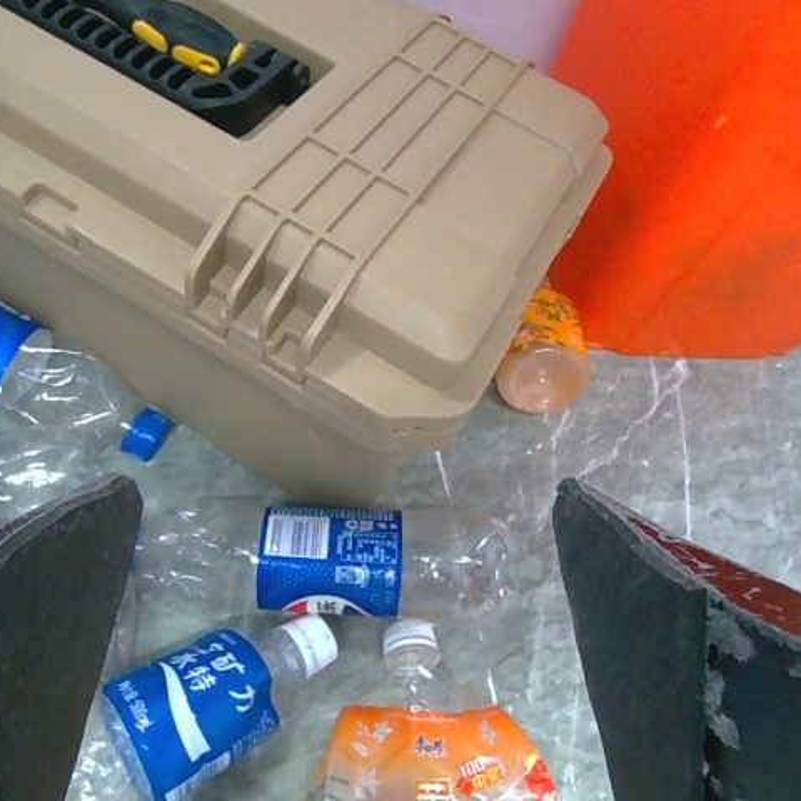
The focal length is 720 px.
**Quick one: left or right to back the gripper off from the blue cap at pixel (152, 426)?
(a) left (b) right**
(b) right

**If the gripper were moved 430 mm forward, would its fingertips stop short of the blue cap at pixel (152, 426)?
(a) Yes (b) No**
(b) No

